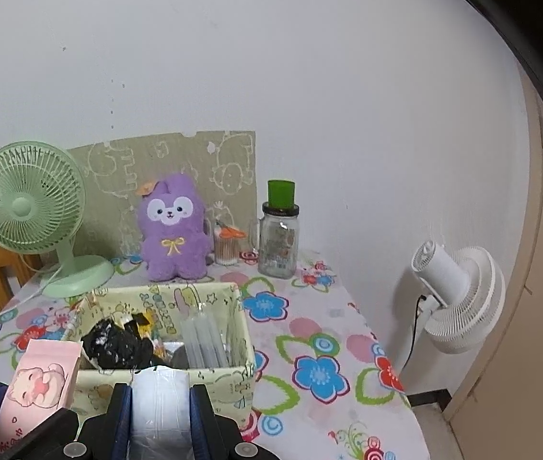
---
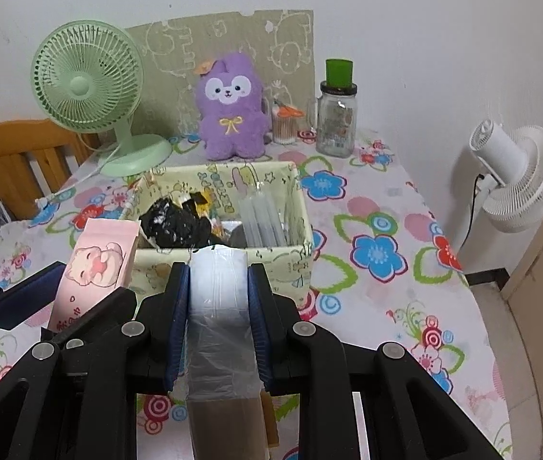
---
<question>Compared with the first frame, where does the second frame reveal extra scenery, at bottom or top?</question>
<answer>bottom</answer>
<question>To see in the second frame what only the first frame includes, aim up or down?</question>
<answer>up</answer>
